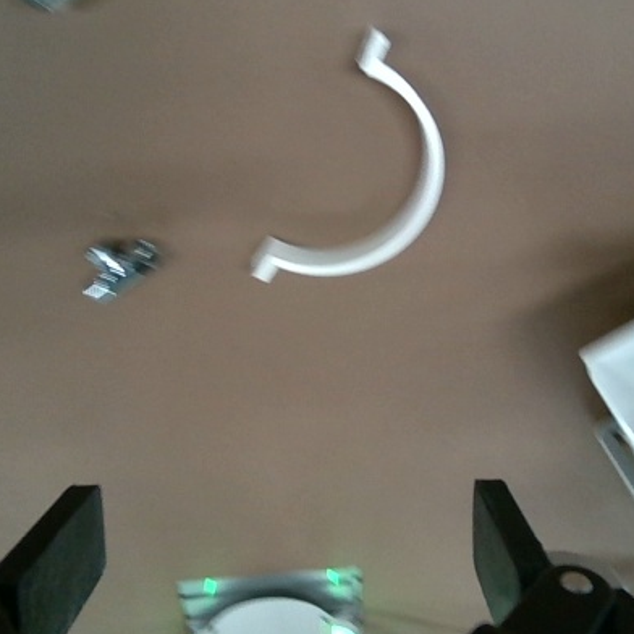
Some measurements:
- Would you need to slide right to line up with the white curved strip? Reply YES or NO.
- YES
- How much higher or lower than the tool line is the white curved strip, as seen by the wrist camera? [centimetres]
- 3.3 cm up
